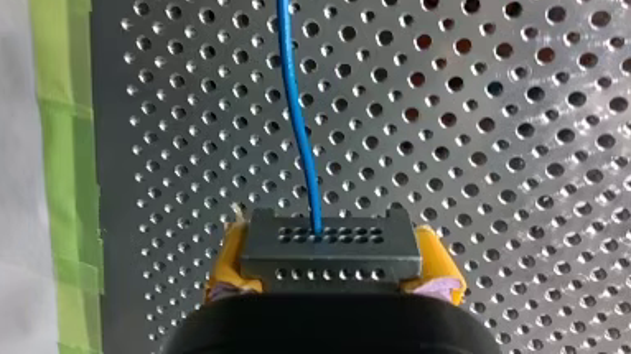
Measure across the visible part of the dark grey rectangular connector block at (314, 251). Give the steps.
Physical span ≈ 4.0 cm
Edge pixels: (243, 251), (417, 251)
Apparent span = 417 - 243 = 174 px
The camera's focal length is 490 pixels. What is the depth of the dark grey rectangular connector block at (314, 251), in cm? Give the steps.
Depth = focal length · physical span / apparent span = 490 · 4.0 / 174 = 11.3 cm
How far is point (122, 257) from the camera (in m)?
0.366
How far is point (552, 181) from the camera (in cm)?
27.4
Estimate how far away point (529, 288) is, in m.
0.303
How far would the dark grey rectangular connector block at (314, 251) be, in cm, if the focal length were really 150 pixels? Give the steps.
Depth = focal length · physical span / apparent span = 150 · 4.0 / 174 = 3.4 cm
